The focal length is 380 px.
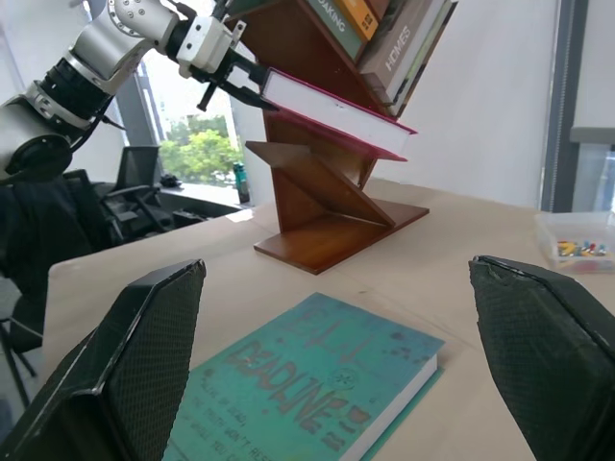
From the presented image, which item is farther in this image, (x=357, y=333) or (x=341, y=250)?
(x=341, y=250)

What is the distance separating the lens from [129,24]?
384 mm

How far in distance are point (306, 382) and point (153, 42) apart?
14.49 inches

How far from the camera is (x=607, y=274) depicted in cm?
41.5

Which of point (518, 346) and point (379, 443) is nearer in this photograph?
point (518, 346)

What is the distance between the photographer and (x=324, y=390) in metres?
0.288

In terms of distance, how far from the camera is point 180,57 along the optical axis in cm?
38.0

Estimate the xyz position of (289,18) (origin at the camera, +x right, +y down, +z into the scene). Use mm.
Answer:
(-13, -255, 455)

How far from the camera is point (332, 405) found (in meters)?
0.273

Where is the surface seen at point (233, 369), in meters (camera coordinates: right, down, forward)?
(-0.059, 0.122, 0.329)

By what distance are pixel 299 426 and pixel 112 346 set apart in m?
0.233

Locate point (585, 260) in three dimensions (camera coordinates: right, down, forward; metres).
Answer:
(0.318, 0.036, 0.414)

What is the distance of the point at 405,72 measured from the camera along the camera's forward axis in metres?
0.535

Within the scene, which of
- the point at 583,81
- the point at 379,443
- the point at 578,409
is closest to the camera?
the point at 578,409

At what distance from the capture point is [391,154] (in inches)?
15.18

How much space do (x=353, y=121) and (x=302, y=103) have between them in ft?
0.173

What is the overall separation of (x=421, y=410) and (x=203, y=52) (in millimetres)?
377

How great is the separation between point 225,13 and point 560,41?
2.141 ft

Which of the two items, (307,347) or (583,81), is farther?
(583,81)

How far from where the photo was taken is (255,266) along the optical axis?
22.55 inches

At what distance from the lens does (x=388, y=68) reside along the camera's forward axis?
51.2 centimetres

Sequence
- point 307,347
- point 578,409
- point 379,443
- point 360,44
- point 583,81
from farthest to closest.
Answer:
point 583,81
point 360,44
point 307,347
point 379,443
point 578,409

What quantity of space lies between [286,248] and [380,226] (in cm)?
15.7
